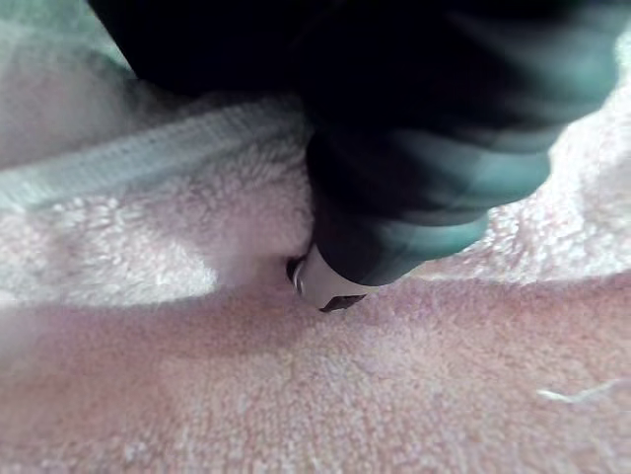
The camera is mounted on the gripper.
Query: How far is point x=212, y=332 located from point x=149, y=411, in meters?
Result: That's roughly 0.034 meters.
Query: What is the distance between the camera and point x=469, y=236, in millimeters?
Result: Roughly 77 millimeters.
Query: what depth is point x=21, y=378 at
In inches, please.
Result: I'd estimate 4.6 inches.
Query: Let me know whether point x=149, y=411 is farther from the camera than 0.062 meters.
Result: yes
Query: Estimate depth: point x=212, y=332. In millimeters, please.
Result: Roughly 124 millimeters from the viewpoint.
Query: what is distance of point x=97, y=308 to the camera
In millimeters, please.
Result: Depth: 127 millimeters.
